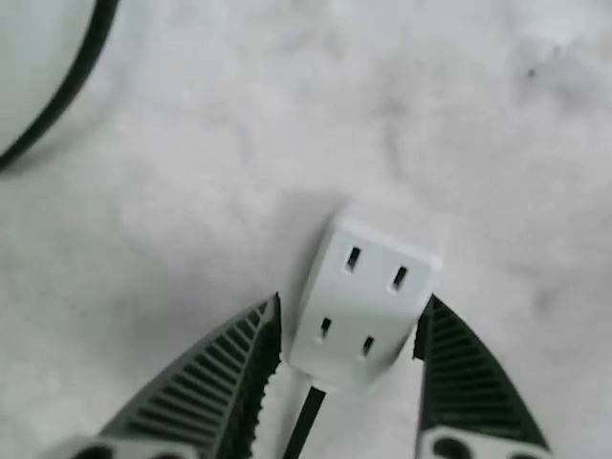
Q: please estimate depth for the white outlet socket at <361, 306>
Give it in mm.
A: about 115 mm
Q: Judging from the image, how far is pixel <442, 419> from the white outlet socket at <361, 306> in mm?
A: about 38 mm
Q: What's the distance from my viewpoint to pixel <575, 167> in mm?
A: about 106 mm
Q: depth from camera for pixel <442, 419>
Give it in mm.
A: about 81 mm
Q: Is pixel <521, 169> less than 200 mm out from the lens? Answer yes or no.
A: yes
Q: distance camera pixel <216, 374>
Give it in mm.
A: about 93 mm
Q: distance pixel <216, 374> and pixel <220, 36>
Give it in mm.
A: about 72 mm
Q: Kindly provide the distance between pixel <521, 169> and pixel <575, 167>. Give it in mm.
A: about 13 mm
